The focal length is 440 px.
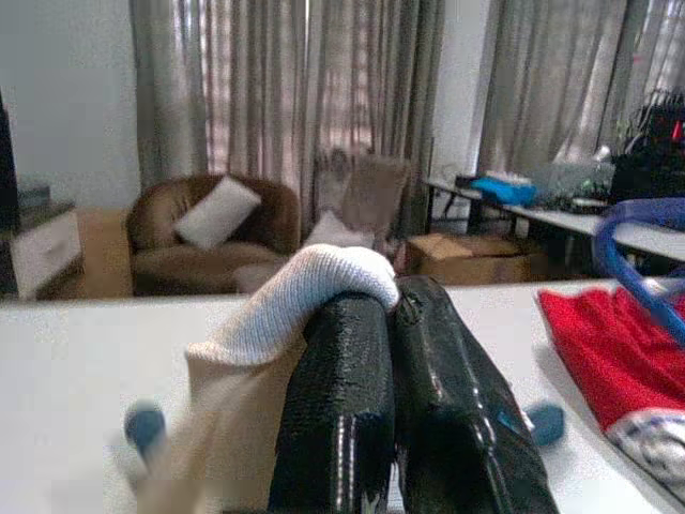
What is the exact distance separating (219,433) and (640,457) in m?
0.42

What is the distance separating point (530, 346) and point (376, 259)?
0.56 m

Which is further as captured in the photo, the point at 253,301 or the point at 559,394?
the point at 559,394

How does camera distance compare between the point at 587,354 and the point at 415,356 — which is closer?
the point at 415,356

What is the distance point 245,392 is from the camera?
0.09 meters

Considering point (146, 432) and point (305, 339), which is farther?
point (146, 432)

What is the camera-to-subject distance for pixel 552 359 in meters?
0.55

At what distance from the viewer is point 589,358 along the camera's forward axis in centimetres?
47.3

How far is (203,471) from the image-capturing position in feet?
0.33

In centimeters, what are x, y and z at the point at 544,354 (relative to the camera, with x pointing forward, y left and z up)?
(55.4, -25.5, -12.5)

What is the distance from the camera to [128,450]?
35.9cm

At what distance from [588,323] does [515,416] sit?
666 millimetres

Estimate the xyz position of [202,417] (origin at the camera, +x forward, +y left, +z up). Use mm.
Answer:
(97, 32, -36)

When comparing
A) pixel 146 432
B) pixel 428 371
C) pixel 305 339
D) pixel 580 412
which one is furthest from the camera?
pixel 580 412

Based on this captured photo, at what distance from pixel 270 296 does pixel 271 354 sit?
0.040 feet

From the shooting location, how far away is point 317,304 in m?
0.08

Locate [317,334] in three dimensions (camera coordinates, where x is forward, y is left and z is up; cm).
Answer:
(7.4, 0.5, -1.3)

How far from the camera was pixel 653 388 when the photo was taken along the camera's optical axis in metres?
0.44

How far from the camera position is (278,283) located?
85 millimetres

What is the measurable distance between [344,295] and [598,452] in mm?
420

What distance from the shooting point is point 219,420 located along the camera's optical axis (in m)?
0.10

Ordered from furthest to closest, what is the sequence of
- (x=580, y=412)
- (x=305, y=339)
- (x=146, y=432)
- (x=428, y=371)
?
(x=580, y=412), (x=146, y=432), (x=305, y=339), (x=428, y=371)
